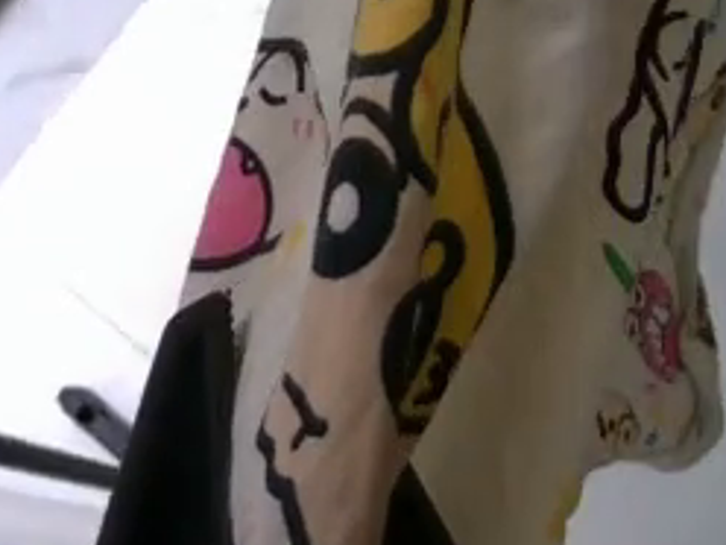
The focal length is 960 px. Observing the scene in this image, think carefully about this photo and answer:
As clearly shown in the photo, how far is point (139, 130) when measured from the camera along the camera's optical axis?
121.2 cm

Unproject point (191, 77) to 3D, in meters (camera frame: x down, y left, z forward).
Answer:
(-0.248, 0.223, 1.224)

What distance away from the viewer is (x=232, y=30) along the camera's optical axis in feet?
4.05

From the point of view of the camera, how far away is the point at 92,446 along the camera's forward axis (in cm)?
108.3

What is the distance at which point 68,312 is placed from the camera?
1150 mm

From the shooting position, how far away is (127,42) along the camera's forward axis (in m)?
1.25

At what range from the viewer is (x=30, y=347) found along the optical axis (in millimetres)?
1142

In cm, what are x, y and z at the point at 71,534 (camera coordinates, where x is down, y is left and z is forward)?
(30.5, 33.9, 106.0)

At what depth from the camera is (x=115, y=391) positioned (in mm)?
1112

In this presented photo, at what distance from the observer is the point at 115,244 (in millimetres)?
1170

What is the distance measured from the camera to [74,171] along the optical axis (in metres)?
1.21
